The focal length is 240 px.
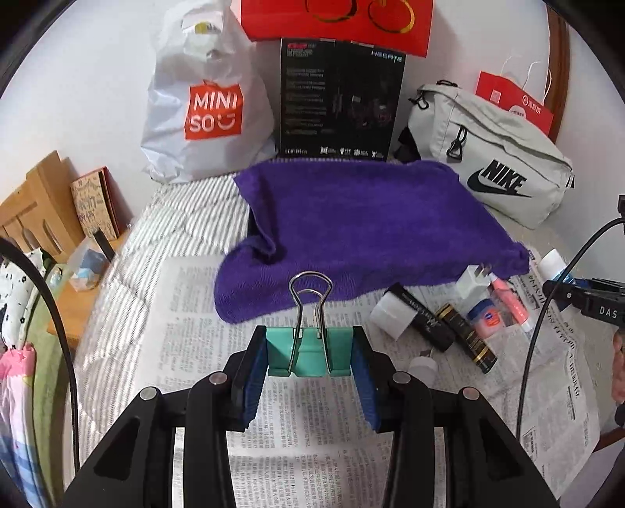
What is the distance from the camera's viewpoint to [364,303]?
215 mm

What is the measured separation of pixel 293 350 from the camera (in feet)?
0.355

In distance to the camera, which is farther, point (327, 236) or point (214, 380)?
point (327, 236)

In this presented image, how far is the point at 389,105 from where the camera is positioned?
0.334m

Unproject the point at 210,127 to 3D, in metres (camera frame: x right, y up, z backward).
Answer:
(-0.140, 0.206, -0.276)

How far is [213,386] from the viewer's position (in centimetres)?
6.8

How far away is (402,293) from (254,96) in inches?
12.72

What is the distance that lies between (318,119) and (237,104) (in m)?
0.157

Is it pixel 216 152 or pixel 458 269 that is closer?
pixel 458 269

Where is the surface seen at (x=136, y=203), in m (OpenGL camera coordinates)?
(-0.488, 0.192, -0.531)

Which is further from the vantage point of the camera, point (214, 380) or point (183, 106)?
point (183, 106)

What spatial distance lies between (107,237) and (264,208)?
60.0 cm

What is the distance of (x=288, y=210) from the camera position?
0.971 ft

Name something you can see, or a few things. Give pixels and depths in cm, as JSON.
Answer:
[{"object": "teal metal binder clip", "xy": [309, 351], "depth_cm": 10.9}]

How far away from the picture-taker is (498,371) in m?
0.161

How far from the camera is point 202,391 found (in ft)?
0.212

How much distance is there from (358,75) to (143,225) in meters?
0.415

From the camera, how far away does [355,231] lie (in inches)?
10.76
